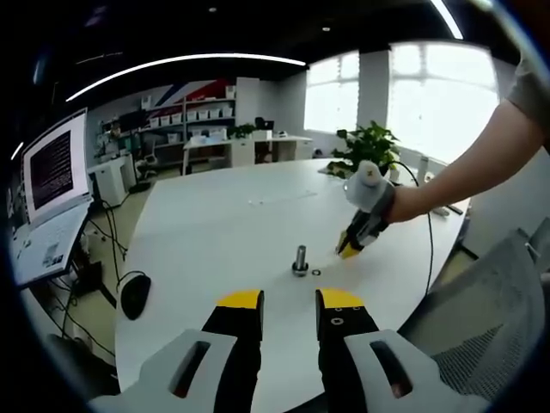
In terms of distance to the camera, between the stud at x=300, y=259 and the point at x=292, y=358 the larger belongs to the stud at x=300, y=259.
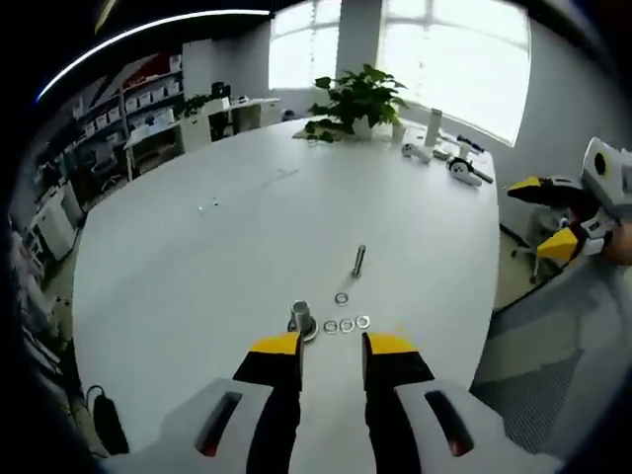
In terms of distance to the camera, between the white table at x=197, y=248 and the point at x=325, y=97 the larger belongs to the point at x=325, y=97.
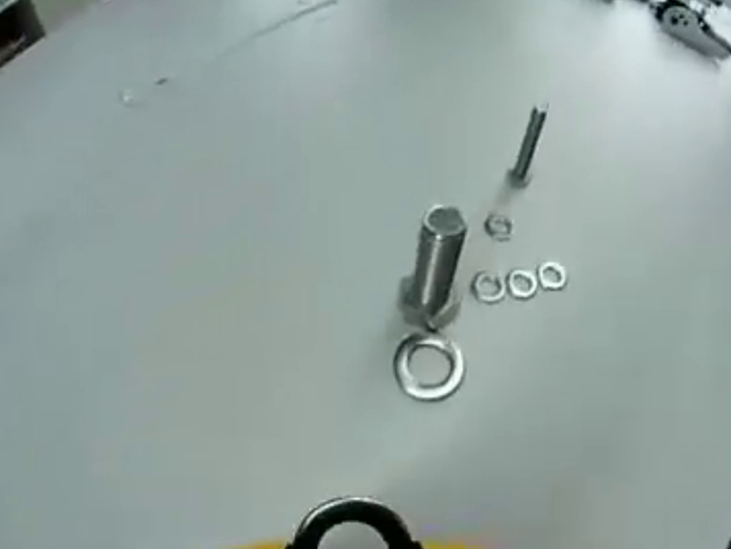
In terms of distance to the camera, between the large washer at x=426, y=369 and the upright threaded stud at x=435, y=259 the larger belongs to the large washer.
